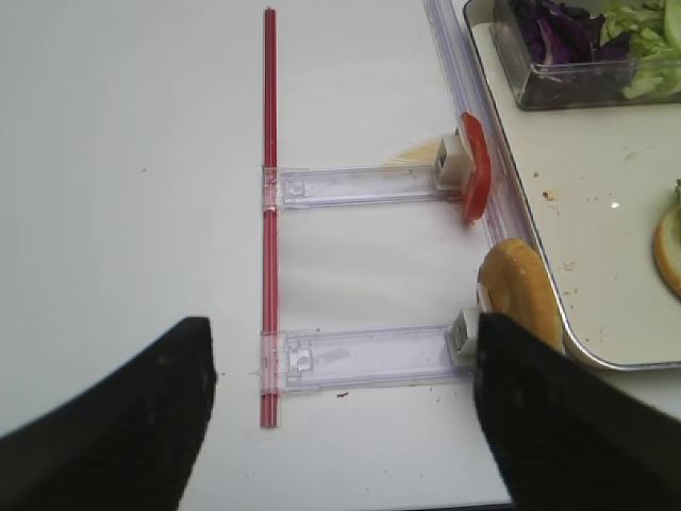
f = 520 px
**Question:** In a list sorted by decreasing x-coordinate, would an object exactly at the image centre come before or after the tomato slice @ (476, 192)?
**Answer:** after

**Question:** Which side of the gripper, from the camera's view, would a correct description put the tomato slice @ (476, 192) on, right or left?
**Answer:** right

